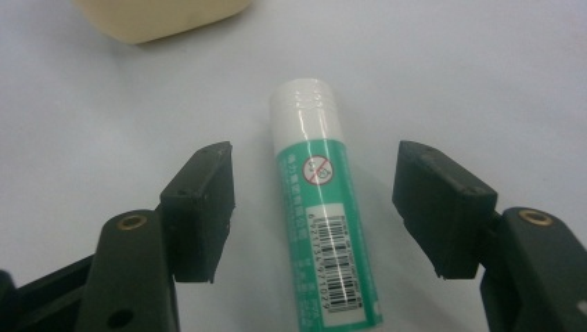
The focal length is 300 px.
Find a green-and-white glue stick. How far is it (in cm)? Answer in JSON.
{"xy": [335, 287], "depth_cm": 8.1}
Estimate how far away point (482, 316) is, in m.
0.100
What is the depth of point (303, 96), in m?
0.106
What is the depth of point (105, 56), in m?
0.150
